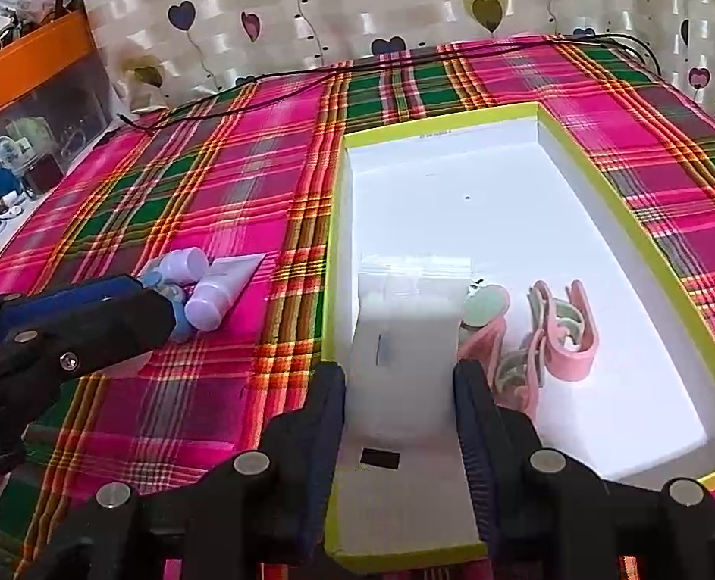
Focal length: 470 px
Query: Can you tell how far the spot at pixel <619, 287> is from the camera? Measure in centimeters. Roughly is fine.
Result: I'd estimate 21 cm.
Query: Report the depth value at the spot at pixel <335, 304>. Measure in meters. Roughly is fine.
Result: 0.22 m or so.
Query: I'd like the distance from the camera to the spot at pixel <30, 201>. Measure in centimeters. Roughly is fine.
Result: 54 cm from the camera.
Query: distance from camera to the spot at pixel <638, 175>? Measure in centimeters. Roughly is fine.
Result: That's 27 cm.
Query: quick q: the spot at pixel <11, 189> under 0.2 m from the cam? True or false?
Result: false
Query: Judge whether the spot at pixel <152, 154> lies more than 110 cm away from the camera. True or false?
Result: false
